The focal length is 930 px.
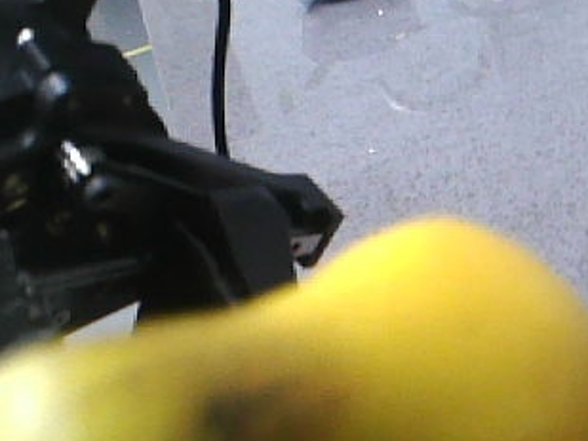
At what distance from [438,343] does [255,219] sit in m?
0.129

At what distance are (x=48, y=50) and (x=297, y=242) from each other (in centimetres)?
8.2

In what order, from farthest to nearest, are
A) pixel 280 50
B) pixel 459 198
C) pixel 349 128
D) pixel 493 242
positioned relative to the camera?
pixel 280 50
pixel 349 128
pixel 459 198
pixel 493 242

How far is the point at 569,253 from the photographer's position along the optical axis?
19.18 inches

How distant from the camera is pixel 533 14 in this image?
765mm

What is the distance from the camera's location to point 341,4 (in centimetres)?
91.4

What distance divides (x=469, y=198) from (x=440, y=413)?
49.7cm

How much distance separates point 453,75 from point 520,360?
0.655 m

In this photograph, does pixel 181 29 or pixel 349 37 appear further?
pixel 181 29

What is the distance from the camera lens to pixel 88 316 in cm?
20.5

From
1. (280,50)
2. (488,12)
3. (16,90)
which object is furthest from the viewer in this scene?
(280,50)

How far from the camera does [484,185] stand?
567mm

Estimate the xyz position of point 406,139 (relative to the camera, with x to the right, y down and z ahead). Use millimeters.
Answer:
(78, -56, 645)

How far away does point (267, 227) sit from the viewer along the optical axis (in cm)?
20.4

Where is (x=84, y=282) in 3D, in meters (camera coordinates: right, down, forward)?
(-0.041, 0.012, 0.194)

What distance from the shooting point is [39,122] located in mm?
178

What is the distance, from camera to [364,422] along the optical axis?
70mm

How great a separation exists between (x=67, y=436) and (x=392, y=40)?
2.519 ft

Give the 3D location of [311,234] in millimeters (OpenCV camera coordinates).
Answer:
(4, 4, 239)

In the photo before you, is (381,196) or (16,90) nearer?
(16,90)

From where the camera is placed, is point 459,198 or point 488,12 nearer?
point 459,198

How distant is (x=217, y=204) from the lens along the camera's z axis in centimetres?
19.6

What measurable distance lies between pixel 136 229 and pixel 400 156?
445 millimetres
